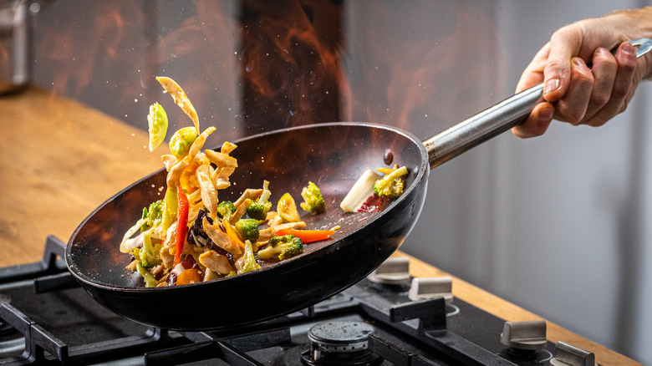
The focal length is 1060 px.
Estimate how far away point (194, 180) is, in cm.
85.7
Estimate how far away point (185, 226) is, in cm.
82.8
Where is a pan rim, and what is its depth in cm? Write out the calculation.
Pixel: (241, 277)
Endpoints: (75, 277), (426, 152)
Span in the image = √((426 - 75)² + (277 - 152)²) = 373 px
True span ≈ 27.1 cm
Distance = focal length × true span / span in the image = 1060 × 27.1 / 373 = 77.0 cm
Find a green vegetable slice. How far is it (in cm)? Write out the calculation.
Pixel: (156, 125)
Endpoints: (155, 149), (157, 103)
Span in the image = √((157 - 155)² + (149 - 103)²) = 46 px
True span ≈ 3.7 cm
Distance = focal length × true span / span in the image = 1060 × 3.7 / 46 = 85.3 cm
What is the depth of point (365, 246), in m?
0.76
